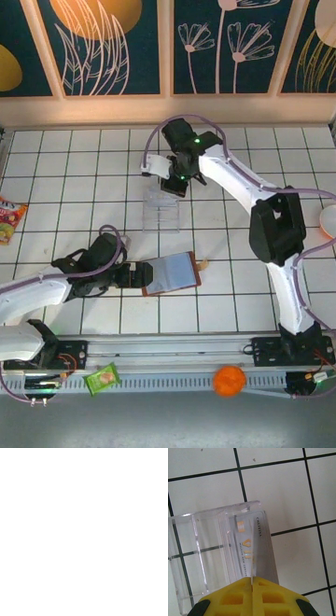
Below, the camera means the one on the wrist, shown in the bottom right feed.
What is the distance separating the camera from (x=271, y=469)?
19.8cm

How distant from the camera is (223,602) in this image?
6.4 centimetres

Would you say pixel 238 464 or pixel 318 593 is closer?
pixel 238 464

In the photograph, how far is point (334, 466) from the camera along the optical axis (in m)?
0.214

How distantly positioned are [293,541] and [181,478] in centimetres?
17.9

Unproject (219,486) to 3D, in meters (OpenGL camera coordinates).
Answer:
(-0.044, 0.062, -0.188)

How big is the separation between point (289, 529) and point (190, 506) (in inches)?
5.59

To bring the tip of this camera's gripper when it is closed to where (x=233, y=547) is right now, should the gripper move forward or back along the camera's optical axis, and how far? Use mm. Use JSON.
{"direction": "forward", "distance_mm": 55}

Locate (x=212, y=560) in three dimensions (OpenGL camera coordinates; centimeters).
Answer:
(-5.3, -3.9, -18.6)

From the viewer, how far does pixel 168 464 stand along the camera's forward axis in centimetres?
17.7

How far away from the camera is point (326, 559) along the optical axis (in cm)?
21.4

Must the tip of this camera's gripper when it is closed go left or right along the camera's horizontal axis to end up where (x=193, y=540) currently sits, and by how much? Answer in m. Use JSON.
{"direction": "left", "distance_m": 0.077}

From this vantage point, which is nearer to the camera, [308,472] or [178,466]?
[178,466]

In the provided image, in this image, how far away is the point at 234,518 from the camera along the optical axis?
143mm

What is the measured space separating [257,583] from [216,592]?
0.024m

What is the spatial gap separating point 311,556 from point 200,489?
18.7 cm

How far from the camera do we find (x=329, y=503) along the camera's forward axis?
213mm

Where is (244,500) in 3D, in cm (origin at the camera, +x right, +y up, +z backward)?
(-1.1, 4.4, -19.3)

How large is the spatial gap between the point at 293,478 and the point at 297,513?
52mm

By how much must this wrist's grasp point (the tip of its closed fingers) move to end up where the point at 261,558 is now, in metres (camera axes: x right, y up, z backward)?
(0.009, 0.011, -0.035)

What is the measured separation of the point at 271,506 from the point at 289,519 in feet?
0.106

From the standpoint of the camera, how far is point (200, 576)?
18.4 cm

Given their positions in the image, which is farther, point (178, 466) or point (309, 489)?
point (309, 489)

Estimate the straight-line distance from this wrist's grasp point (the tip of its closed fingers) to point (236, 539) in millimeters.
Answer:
62

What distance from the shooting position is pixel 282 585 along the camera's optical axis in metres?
0.204
